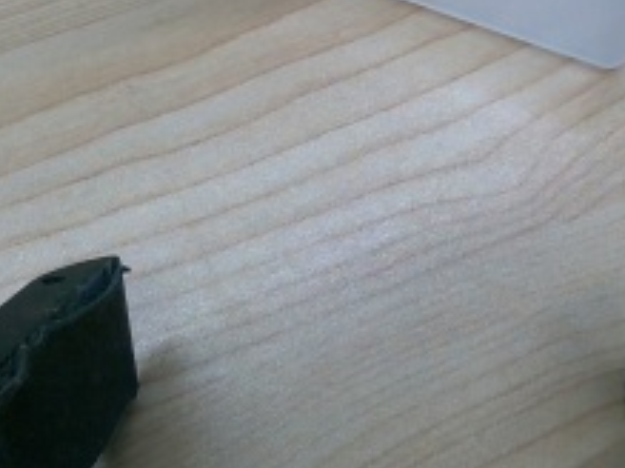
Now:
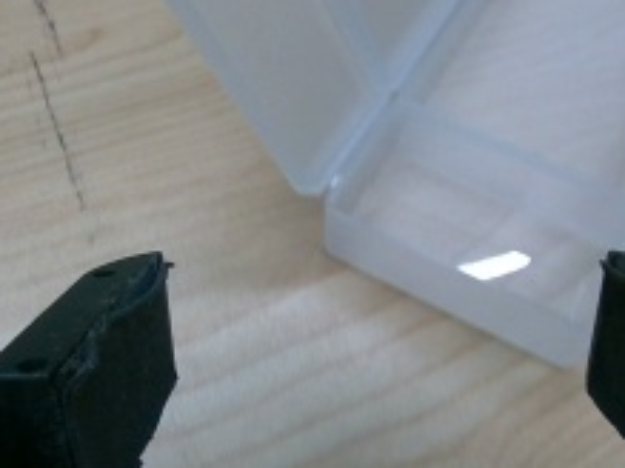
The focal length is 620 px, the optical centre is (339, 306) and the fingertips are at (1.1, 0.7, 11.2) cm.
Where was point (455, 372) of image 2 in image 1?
[480, 81]
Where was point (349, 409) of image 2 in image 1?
[358, 119]
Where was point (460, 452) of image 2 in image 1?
[491, 157]
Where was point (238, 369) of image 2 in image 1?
[229, 89]
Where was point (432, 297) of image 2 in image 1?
[452, 9]
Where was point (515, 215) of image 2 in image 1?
out of view
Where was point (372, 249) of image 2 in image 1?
out of view
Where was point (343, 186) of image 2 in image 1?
out of view
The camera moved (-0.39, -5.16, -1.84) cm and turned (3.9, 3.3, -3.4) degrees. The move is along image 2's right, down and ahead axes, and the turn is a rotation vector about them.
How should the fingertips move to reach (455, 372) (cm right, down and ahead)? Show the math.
Match in image 1: (480, 81)
Lens distortion: small
Corrected for the turn = (480, 81) rotated by (-3.9, -3.3, 3.4) degrees = (452, 137)
Shift in y = 137 - 372 = -235 px
Pixels from centre = 137 - 306 = -169 px
Depth = (focal length · move down - pixels from centre · move ahead) / shift = (620 · (-5.16) - (-169) · (-1.84)) / (-235) = (-3199.2 - 310.96) / (-235) = -3510.16 / (-235) = 14.9 cm
Right of the camera = (x - centre x) · depth / focal length = (455 - 339) · 14.9 / 620 = 2.8 cm
Down from the camera = (y - centre y) · depth / focal length = (372 - 306) · 14.9 / 620 = 1.6 cm
From the fingertips = (right, down, depth) - fingertips = (2.8, 1.6, 14.9) - (1.1, 0.7, 11.2) = (1.7, 0.9, 3.7) cm
Between the fingers? no
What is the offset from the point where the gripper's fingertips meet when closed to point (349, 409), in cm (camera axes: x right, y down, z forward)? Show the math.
Match in image 1: (358, 119)
Lens distortion: small
Corrected for the turn = (358, 119) rotated by (-3.9, -3.3, 3.4) degrees = (332, 165)
Shift in y = 165 - 409 = -244 px
Pixels from centre = 165 - 306 = -141 px
Depth = (focal length · move down - pixels from centre · move ahead) / shift = (620 · (-5.16) - (-141) · (-1.84)) / (-244) = (-3199.2 - 259.44) / (-244) = -3458.64 / (-244) = 14.2 cm
Right of the camera = (x - centre x) · depth / focal length = (349 - 339) · 14.2 / 620 = 0.2 cm
Down from the camera = (y - centre y) · depth / focal length = (409 - 306) · 14.2 / 620 = 2.4 cm
From the fingertips = (right, down, depth) - fingertips = (0.2, 2.4, 14.2) - (1.1, 0.7, 11.2) = (-0.9, 1.7, 3.0) cm
Between the fingers? no
